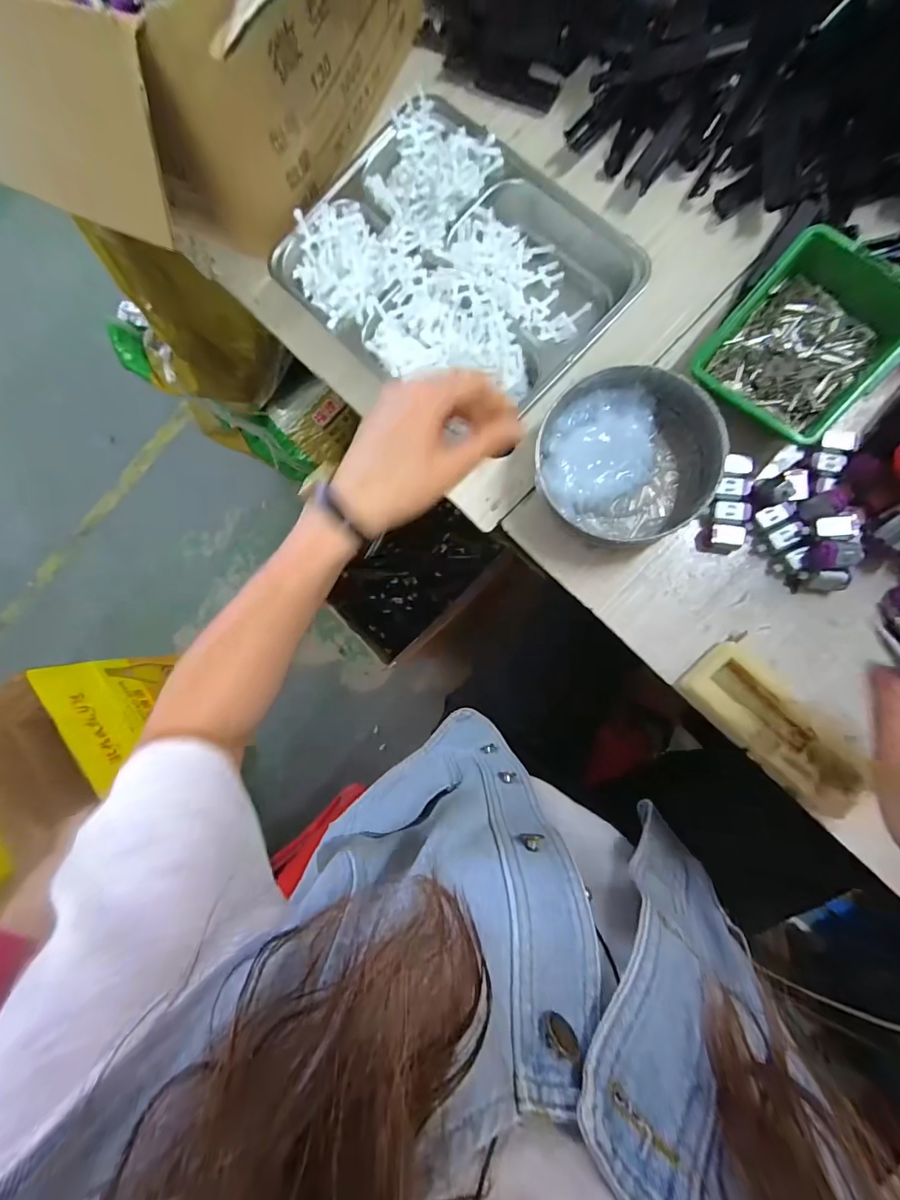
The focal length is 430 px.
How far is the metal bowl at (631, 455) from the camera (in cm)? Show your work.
Edge pixels: (534, 452), (729, 452)
Actual size ≈ 16.1 cm
Size in pixels = 729 − 534 = 195 px
Distance from the camera = focal length × actual size / size in pixels = 430 × 16.1 / 195 = 35.5 cm
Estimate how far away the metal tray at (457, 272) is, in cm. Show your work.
Edge pixels: (351, 164), (571, 367)
Actual size ≈ 26.9 cm
Size in pixels = √((571 − 351)² + (367 − 164)²) = 299 px
Distance from the camera = focal length × actual size / size in pixels = 430 × 26.9 / 299 = 38.7 cm
